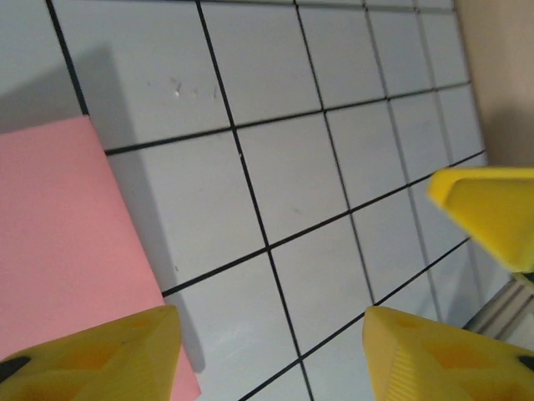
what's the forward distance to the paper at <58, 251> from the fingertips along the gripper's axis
9.0 centimetres
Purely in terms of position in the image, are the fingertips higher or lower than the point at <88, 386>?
higher
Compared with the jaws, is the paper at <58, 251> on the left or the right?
left
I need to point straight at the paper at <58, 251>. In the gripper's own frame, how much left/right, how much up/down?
left 12.4 centimetres / down 3.9 centimetres
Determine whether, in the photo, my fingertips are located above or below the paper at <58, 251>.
below
